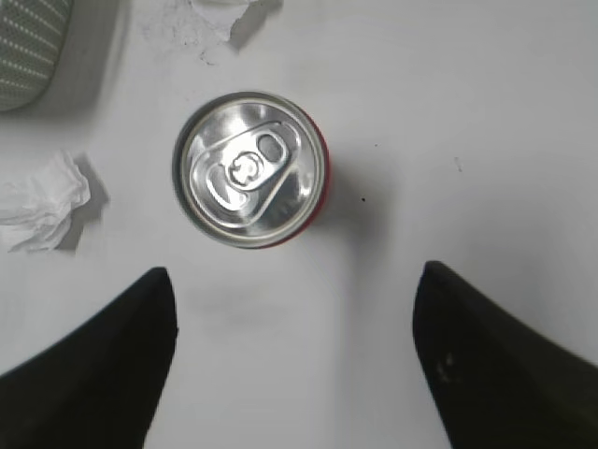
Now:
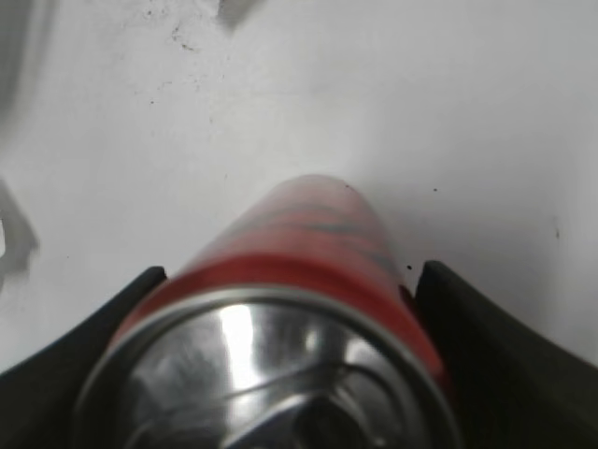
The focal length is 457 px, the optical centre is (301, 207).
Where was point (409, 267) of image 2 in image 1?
[363, 200]
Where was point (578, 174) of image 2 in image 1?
[468, 128]
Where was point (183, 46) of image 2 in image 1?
[207, 63]
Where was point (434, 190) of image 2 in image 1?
[375, 146]
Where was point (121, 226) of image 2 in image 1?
[165, 184]
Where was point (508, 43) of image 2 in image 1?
[413, 49]
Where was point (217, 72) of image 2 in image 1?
[229, 78]
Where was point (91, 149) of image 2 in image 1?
[146, 132]
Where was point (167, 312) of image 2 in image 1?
moved
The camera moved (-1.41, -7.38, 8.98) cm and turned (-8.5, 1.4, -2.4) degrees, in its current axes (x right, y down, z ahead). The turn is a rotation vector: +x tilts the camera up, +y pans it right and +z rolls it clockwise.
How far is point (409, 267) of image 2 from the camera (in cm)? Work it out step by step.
Same point in image 1: (363, 200)
Lens distortion: small
Without the rotation = (363, 200) rotated by (8.5, -1.4, 2.4) degrees = (354, 134)
Disparity in y = 134 - 267 = -133 px
Pixels from centre = 134 - 207 = -73 px
Depth = (focal length * move down - pixels from centre * move ahead) / disparity = (457 * (-7.38) - (-73) * 8.98) / (-133) = (-3372.66 - (-655.54)) / (-133) = -2717.12 / (-133) = 20.4 cm
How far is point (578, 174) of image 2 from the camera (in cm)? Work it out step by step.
Same point in image 1: (468, 128)
Lens distortion: small
Without the rotation = (468, 128) rotated by (8.5, -1.4, 2.4) degrees = (466, 64)
Disparity in x = 466 - 578 = -112 px
Pixels from centre = 466 - 301 = 165 px
Depth = (focal length * move right - pixels from centre * move ahead) / disparity = (457 * (-1.41) - 165 * 8.98) / (-112) = (-644.37 - 1481.7) / (-112) = -2126.07 / (-112) = 19.0 cm
